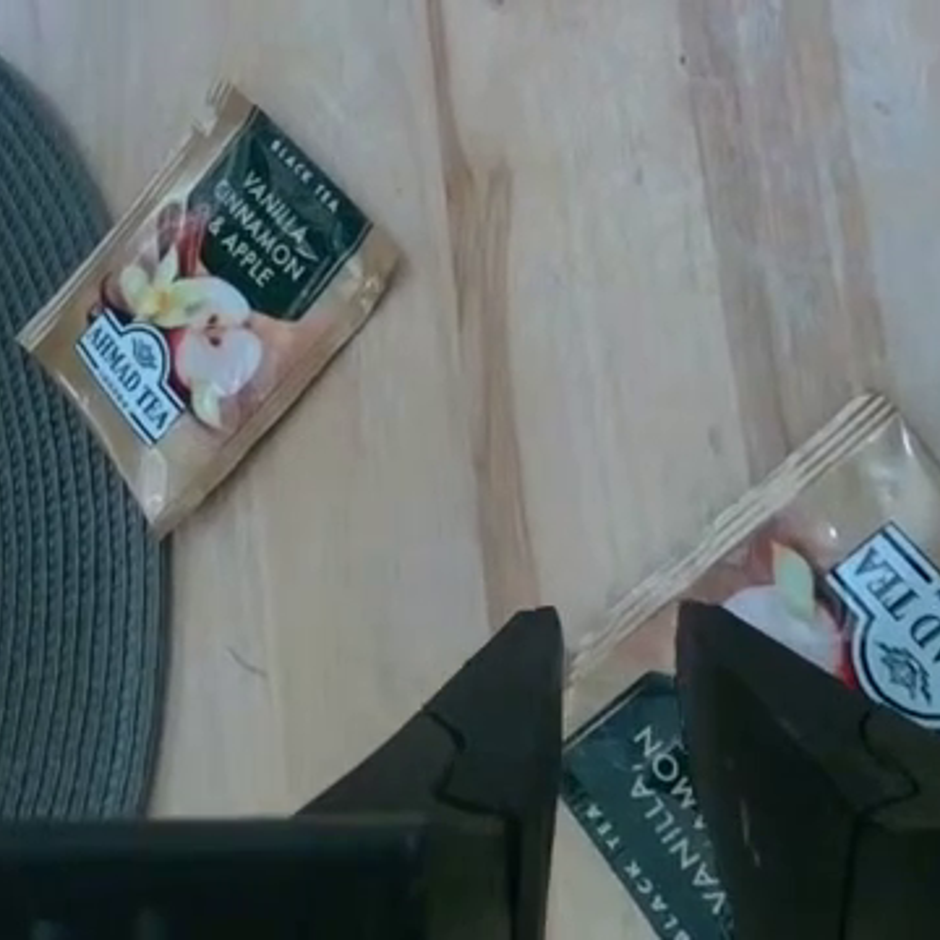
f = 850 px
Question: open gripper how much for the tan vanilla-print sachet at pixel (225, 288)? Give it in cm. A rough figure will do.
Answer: 7

